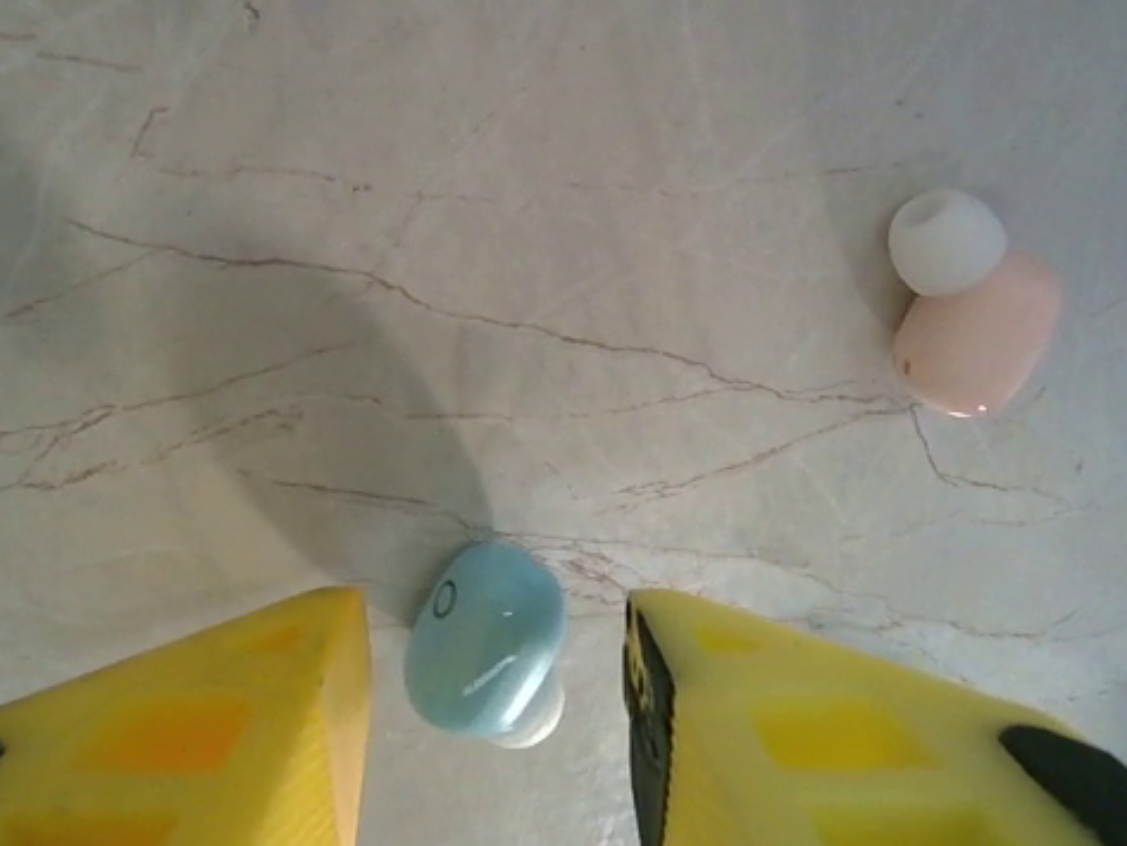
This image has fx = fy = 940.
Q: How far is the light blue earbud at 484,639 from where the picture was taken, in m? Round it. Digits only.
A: 0.10
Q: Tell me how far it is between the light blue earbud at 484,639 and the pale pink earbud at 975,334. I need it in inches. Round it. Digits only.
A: 3
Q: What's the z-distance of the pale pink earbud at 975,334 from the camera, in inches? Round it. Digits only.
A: 4
